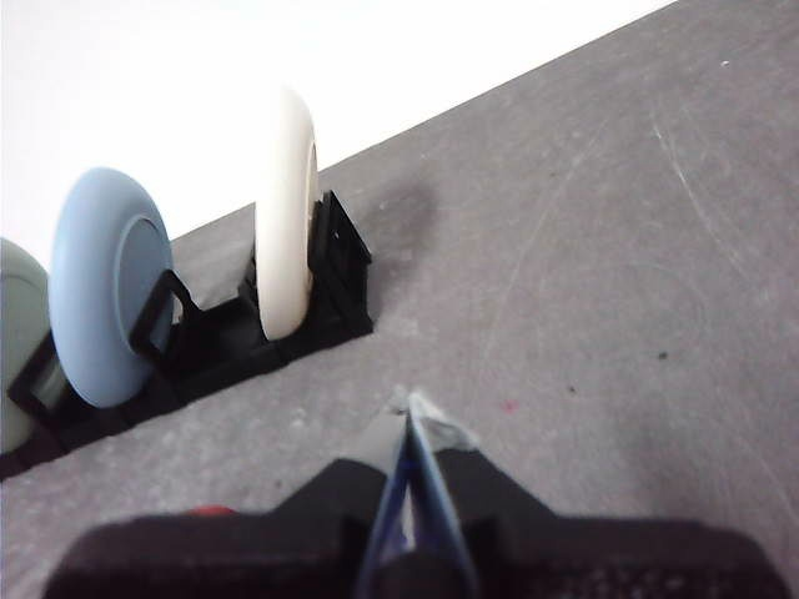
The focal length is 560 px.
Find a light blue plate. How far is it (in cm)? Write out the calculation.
Location: (112, 252)
Endpoints: (85, 399), (127, 177)
Span in pixels = √((127 − 85)² + (399 − 177)²) = 226 px
Real span ≈ 18.0 cm
Distance from the camera = focal length × real span / span in pixels = 560 × 18.0 / 226 = 44.6 cm
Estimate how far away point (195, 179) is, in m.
0.797
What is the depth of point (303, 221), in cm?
38.2
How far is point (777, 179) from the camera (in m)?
0.378
